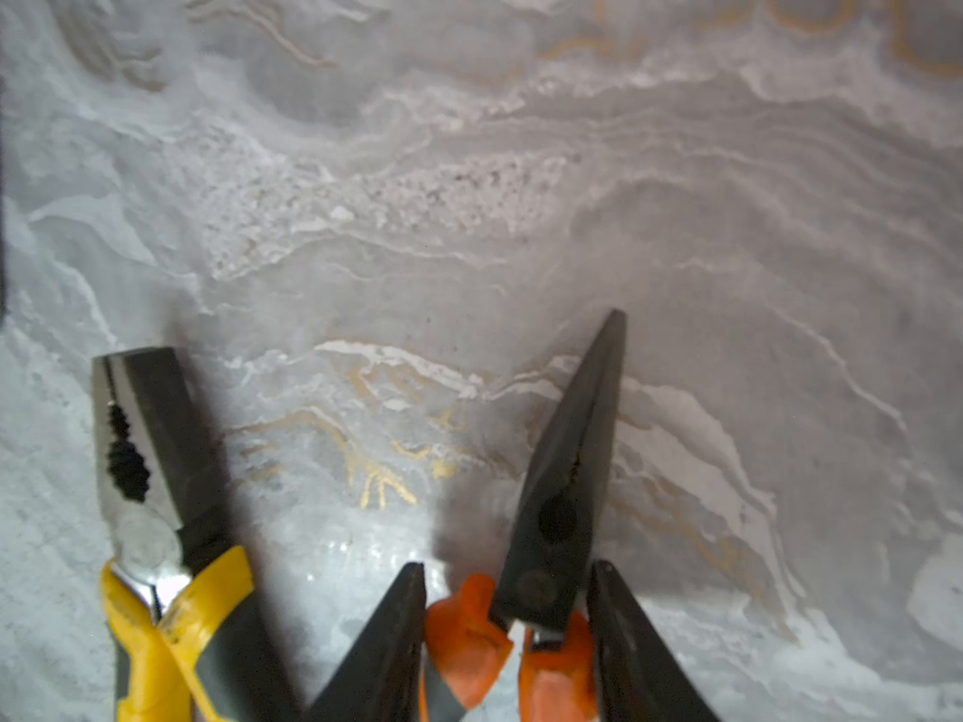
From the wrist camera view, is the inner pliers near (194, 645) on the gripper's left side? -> Yes.
